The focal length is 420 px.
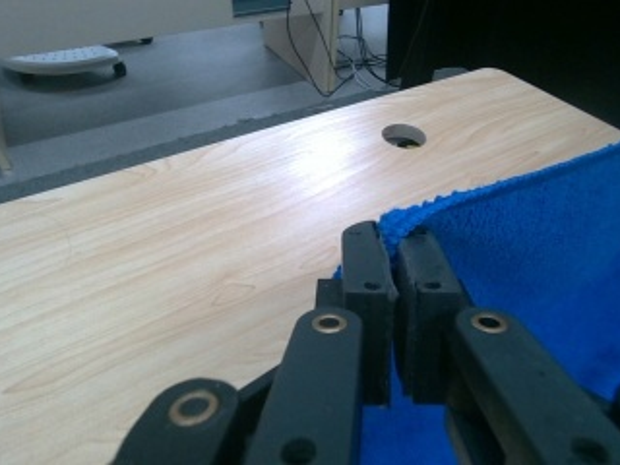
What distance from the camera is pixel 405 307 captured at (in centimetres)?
8.3

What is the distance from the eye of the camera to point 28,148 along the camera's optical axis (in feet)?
4.629

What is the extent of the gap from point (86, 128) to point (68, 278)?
1.374m

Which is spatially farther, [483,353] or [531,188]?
[531,188]

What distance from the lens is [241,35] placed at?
83.26 inches

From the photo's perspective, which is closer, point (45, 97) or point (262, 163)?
point (262, 163)

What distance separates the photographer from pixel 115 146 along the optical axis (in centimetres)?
142.7

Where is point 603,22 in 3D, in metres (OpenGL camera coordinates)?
(0.790, 0.567, -1.065)

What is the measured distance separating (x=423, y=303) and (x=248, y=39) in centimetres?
224.5

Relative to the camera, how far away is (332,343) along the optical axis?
0.066 metres

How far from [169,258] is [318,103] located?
1448 millimetres

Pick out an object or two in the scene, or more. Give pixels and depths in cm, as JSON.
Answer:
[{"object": "cloth", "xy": [599, 262], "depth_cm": 18.3}]

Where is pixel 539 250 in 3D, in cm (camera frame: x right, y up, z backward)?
(9.1, -0.7, -16.0)

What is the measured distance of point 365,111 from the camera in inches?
19.56

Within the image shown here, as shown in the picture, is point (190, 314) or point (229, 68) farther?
point (229, 68)

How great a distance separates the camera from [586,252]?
0.570ft

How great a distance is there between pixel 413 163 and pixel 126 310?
0.292 metres

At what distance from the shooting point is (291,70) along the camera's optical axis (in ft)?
6.136
